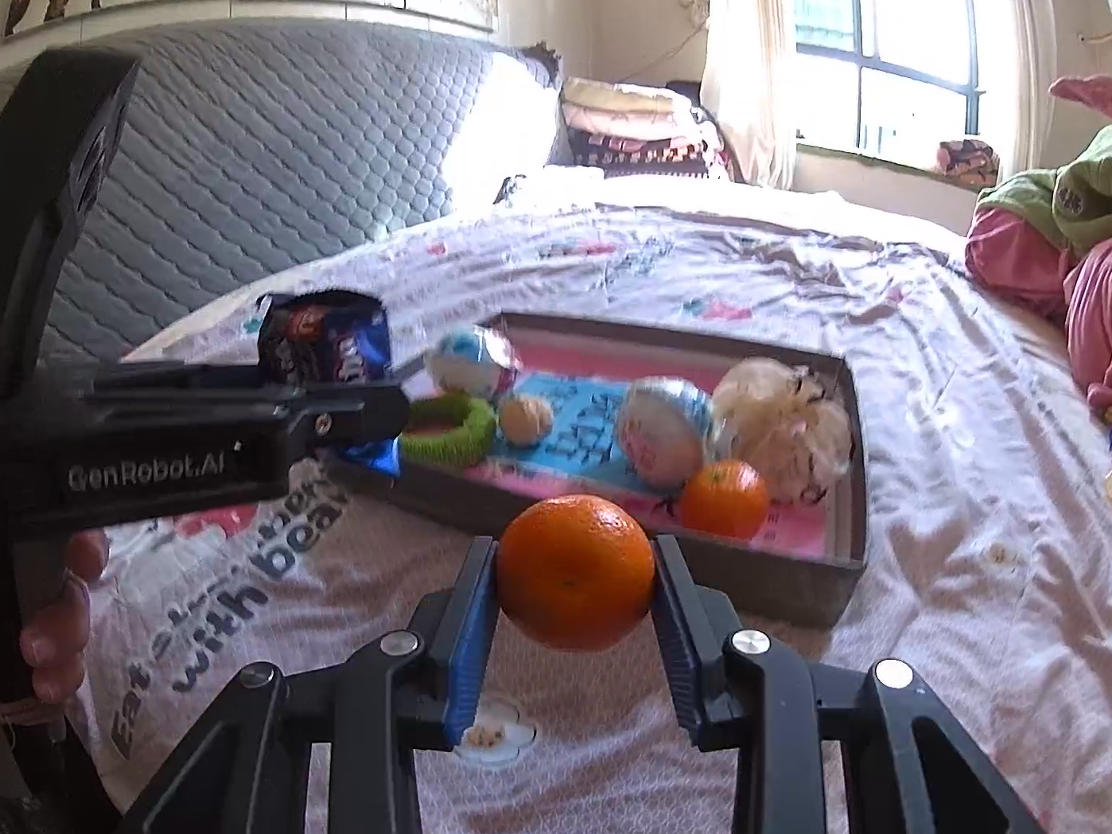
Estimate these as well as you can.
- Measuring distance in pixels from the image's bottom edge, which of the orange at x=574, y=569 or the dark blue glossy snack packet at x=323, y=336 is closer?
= the orange
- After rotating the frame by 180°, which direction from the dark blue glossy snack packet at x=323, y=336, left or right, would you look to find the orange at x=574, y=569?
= left
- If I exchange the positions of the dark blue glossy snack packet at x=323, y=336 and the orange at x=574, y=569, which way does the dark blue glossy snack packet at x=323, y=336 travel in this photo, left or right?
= right
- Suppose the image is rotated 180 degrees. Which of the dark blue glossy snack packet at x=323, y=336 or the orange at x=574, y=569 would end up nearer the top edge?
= the orange
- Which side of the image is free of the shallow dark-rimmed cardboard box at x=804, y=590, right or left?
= left
